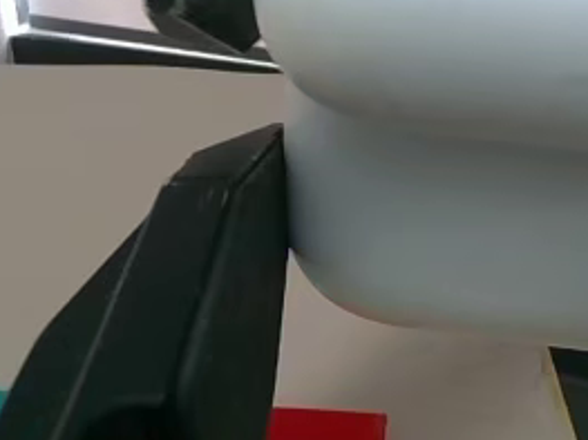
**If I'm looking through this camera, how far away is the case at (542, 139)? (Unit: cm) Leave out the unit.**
7.9

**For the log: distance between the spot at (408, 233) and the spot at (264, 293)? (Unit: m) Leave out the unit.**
0.016

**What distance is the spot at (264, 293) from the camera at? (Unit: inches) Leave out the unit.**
3.6

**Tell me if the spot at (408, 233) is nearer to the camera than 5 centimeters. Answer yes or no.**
no

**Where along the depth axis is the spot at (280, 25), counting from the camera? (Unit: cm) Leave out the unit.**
7.9

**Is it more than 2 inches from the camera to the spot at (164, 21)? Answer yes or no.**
yes

